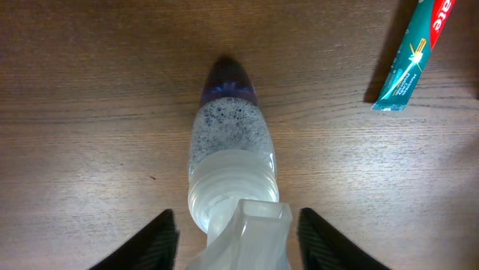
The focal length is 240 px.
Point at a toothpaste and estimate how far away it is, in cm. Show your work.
Location: (432, 14)
Edge pixels: (399, 48), (427, 61)
Apparent span = √((427 − 399)² + (61 − 48)²) = 31 px
Real span ≈ 2.4 cm
Depth = focal length × real span / apparent span = 240 × 2.4 / 31 = 18.6 cm
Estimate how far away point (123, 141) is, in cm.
23.1
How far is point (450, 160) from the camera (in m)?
0.257
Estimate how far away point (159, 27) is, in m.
0.188
